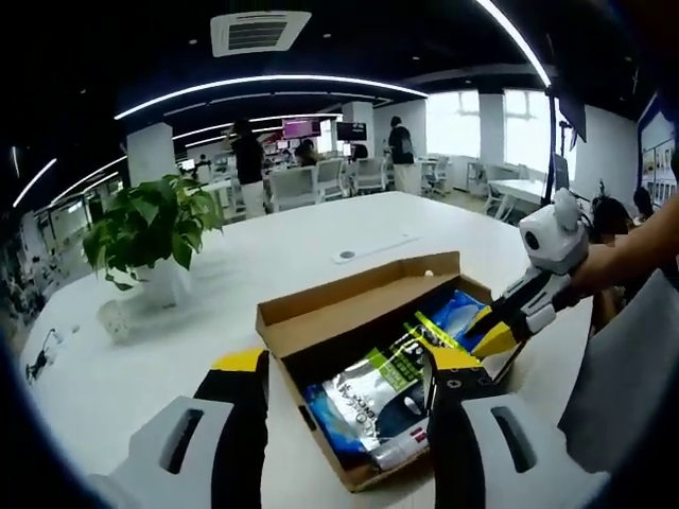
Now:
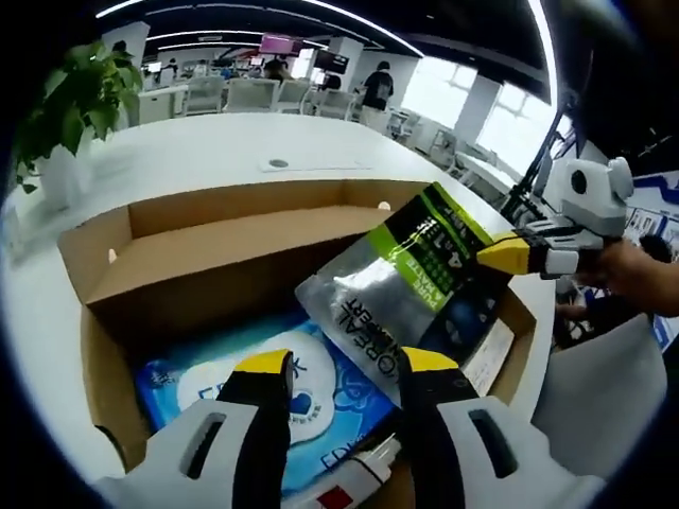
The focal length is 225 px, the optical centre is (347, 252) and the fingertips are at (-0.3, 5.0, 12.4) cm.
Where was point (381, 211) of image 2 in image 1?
[428, 278]
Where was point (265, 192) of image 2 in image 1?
[348, 283]
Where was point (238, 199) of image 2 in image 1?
[333, 292]
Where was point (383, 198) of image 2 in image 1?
[427, 268]
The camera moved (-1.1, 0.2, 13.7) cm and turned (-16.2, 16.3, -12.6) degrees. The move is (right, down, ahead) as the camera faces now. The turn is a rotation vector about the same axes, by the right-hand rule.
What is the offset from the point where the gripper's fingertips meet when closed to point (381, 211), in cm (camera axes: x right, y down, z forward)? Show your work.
Match in image 1: (428, 278)
Lens distortion: too large to triangulate
Estimated depth ≈ 25.4 cm
Right of the camera = (x - centre x) * depth / focal length = (381 - 347) * 25.4 / 225 = 3.8 cm
Down from the camera = (y - centre y) * depth / focal length = (211 - 252) * 25.4 / 225 = -4.6 cm
Offset = (right, down, depth) - fingertips = (3.8, -4.6, 25.4) - (-0.3, 5.0, 12.4) = (4.1, -9.6, 13.0) cm
Would the fingertips close on that exact spot? no
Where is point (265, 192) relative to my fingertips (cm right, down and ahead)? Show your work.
Match in image 1: (348, 283)
Lens distortion: too large to triangulate
Estimated depth ≈ 24.8 cm
Right of the camera ≈ -9.7 cm
Down from the camera ≈ -7.1 cm
Offset = (right, down, depth) - fingertips = (-9.7, -7.1, 24.8) - (-0.3, 5.0, 12.4) = (-9.4, -12.1, 12.4) cm
Would the fingertips close on that exact spot? no
